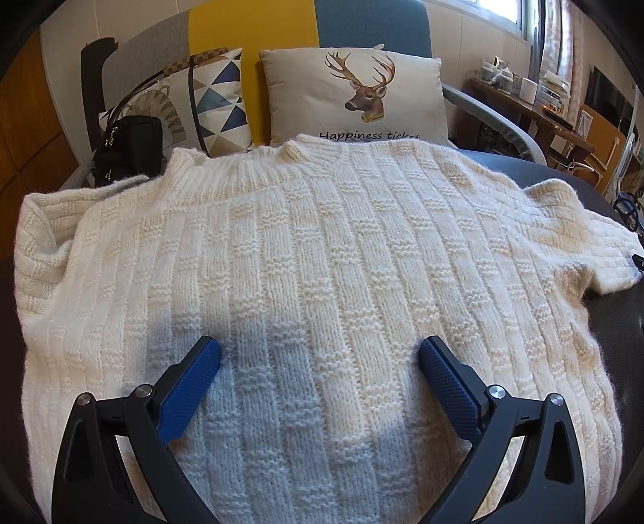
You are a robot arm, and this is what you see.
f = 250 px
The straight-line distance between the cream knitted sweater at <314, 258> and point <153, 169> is 23.1 inches.
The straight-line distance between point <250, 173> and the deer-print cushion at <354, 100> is 19.4 inches.
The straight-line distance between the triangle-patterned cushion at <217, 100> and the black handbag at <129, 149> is 9.9 inches.
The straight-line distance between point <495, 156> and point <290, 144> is 10.5 inches.
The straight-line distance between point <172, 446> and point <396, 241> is 6.6 inches.
